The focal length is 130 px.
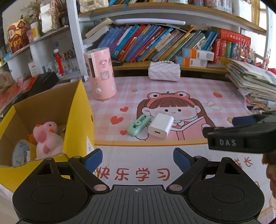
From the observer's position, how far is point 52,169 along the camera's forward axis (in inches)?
2.68

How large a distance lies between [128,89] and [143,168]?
0.307 metres

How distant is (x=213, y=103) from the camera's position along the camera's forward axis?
36.3 centimetres

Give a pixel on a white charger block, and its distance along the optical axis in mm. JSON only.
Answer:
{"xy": [161, 125], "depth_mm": 272}

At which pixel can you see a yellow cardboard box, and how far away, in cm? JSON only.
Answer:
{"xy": [81, 110], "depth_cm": 23.2}

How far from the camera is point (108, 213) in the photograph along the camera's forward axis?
1.67 inches

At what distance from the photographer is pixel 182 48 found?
51.5cm

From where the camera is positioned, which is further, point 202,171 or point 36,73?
point 36,73

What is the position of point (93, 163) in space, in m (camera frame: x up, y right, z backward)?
(-0.042, -0.043, -0.112)

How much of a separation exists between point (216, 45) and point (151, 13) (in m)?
0.350

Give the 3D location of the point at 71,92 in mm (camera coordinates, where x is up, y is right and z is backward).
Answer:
(64, -166, -281)

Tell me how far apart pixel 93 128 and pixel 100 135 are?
30 millimetres

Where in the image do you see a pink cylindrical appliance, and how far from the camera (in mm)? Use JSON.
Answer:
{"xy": [102, 74], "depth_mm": 361}

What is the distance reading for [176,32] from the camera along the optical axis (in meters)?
0.485

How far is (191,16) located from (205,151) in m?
0.658

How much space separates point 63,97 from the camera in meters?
0.281

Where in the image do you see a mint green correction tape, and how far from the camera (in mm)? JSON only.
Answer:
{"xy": [139, 124], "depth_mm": 292}

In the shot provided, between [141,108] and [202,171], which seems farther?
[141,108]

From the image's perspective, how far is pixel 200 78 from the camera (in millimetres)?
529

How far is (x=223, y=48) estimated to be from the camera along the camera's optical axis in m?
0.508

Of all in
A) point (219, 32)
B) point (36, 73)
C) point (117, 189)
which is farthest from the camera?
point (36, 73)

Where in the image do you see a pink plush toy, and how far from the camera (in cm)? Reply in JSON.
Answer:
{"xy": [46, 139], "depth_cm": 18.8}

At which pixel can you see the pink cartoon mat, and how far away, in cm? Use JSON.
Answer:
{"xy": [181, 89], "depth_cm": 43.7}
